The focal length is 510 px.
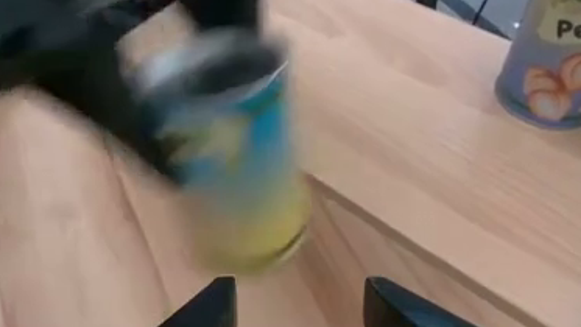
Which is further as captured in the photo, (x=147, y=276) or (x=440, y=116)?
(x=147, y=276)

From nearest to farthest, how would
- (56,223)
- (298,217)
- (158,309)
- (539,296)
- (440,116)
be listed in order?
(298,217), (539,296), (440,116), (158,309), (56,223)

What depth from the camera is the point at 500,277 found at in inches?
10.80

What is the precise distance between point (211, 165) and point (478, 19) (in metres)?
2.160

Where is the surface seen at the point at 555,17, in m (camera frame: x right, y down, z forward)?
(0.144, -0.079, 0.291)

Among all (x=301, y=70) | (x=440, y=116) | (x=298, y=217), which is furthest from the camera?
(x=301, y=70)

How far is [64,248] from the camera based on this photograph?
1.516ft

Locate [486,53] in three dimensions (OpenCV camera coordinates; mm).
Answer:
(145, -81, 393)

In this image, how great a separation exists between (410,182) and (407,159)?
19mm

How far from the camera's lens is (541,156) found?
328mm

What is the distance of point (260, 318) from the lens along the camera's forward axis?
415 millimetres

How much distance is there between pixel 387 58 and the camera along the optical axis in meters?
0.394

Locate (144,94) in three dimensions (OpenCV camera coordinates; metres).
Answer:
(-0.058, -0.027, 0.198)

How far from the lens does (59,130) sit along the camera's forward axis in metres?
0.563

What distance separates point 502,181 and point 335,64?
14.8 cm

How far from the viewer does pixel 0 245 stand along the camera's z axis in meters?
0.464

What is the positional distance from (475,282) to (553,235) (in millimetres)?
57

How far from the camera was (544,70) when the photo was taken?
1.022 feet

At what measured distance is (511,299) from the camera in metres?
0.266

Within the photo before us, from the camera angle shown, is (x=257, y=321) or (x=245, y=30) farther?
(x=257, y=321)

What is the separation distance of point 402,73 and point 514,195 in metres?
0.123

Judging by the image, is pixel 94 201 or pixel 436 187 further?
pixel 94 201

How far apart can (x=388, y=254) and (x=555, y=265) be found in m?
0.184
